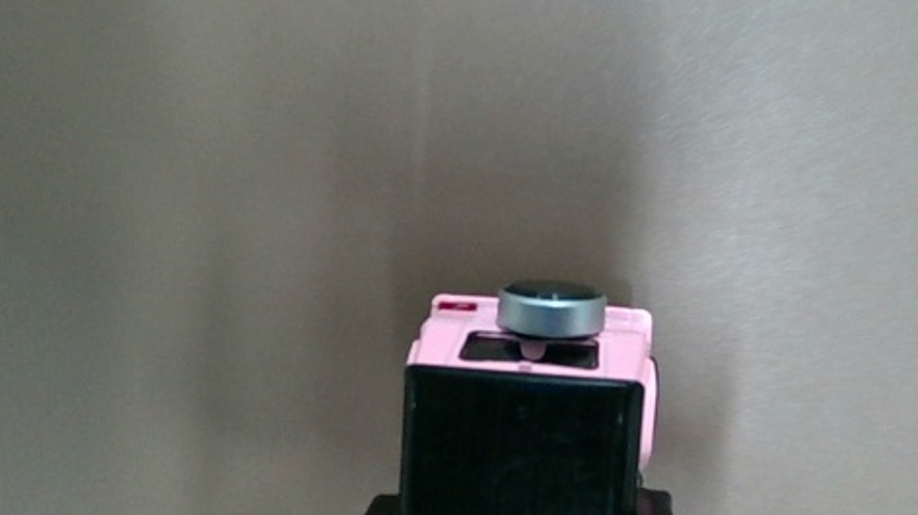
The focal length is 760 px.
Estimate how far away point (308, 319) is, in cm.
18.1
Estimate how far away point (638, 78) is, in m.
0.17
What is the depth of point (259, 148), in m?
0.18
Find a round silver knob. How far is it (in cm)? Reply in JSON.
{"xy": [535, 308], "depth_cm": 13.6}
